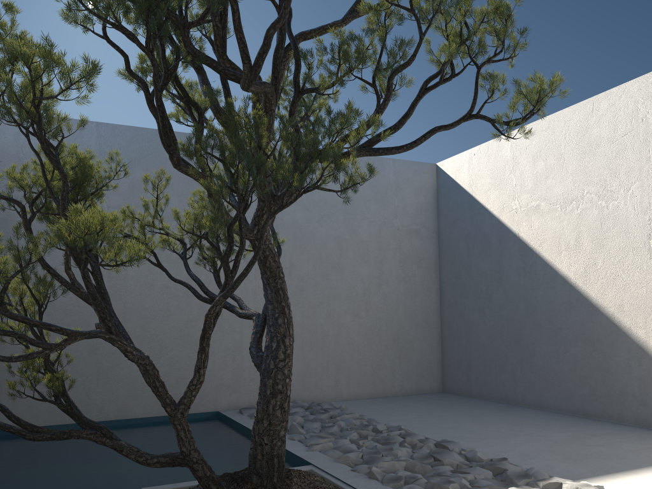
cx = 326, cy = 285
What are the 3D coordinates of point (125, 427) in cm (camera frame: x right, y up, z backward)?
(-179, -127, -502)

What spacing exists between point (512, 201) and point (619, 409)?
2218 millimetres

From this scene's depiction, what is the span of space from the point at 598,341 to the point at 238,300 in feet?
10.7

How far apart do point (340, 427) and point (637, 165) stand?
124 inches

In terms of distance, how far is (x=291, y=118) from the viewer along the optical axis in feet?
7.26

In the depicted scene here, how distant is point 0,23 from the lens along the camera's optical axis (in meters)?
2.27

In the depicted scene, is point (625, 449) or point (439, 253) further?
point (439, 253)

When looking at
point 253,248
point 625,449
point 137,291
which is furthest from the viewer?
point 137,291

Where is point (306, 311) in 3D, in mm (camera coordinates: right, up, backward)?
(-207, -281, -6010)

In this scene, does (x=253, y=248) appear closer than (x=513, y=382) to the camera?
Yes

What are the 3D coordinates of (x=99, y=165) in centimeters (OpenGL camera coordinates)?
(-118, 63, -293)

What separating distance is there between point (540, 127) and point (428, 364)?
113 inches

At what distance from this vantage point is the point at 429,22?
1.97 meters

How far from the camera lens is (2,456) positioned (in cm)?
400

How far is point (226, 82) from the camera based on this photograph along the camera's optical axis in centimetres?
270

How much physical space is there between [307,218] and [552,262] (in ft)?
8.23

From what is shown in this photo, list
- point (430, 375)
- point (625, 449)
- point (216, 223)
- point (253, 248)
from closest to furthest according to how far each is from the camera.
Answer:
point (216, 223) → point (253, 248) → point (625, 449) → point (430, 375)

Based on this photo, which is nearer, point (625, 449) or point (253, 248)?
point (253, 248)

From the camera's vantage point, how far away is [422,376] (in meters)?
6.58

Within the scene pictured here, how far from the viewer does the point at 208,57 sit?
2.05 metres

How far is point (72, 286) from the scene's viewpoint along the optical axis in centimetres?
237

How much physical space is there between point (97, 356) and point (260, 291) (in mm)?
1666

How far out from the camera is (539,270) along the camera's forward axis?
5.35 m
